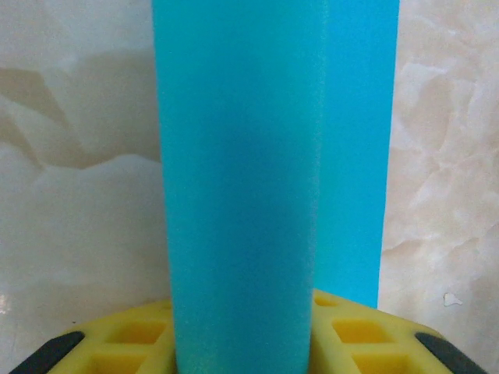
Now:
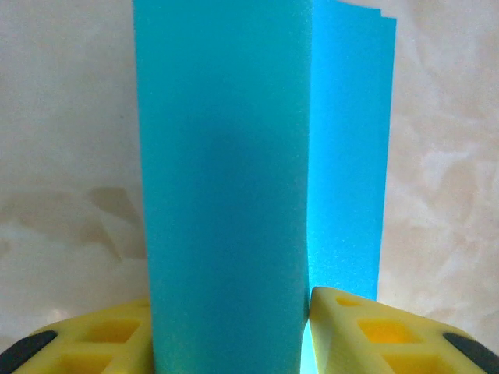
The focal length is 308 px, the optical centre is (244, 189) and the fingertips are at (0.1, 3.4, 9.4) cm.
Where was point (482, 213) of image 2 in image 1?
[457, 137]
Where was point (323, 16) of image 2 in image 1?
out of view
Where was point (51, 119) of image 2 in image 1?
out of view
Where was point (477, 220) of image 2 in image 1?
[452, 146]
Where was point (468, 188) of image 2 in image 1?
[444, 109]
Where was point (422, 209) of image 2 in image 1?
[398, 131]
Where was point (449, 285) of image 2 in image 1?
[422, 214]
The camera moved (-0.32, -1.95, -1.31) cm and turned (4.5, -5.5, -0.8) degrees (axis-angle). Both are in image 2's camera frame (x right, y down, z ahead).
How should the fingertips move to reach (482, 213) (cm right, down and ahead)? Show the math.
In image 1: (457, 137)
Lens distortion: small
Corrected for the turn = (457, 137) rotated by (-4.5, 5.5, 0.8) degrees = (502, 162)
Disparity in y = 162 − 213 = -51 px
Pixels from centre = 162 − 189 = -27 px
Depth = (focal length × move down − pixels from centre × move ahead) ÷ disparity = (308 × (-1.95) − (-27) × (-1.31)) ÷ (-51) = (-600.6 − 35.37) ÷ (-51) = -635.97 ÷ (-51) = 12.5 cm
Right of the camera = (x − centre x) × depth ÷ focal length = (482 − 244) × 12.5 ÷ 308 = 9.7 cm
Down from the camera = (y − centre y) × depth ÷ focal length = (213 − 189) × 12.5 ÷ 308 = 1.0 cm
From the fingertips = (right, down, depth) − fingertips = (9.7, 1.0, 12.5) − (0.1, 3.4, 9.4) = (9.6, -2.4, 3.1) cm
Between the fingers? no
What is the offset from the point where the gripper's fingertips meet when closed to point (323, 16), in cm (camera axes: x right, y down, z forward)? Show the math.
In image 1: out of view, so can't triangulate
Depth by eye ≈ 8.8 cm
Right of the camera = (x − centre x) × depth ÷ focal length = (323 − 244) × 8.8 ÷ 308 = 2.3 cm
Down from the camera = (y − centre y) × depth ÷ focal length = (16 − 189) × 8.8 ÷ 308 = -4.9 cm
From the fingertips = (right, down, depth) − fingertips = (2.3, -4.9, 8.8) − (0.1, 3.4, 9.4) = (2.2, -8.3, -0.6) cm
Between the fingers? no
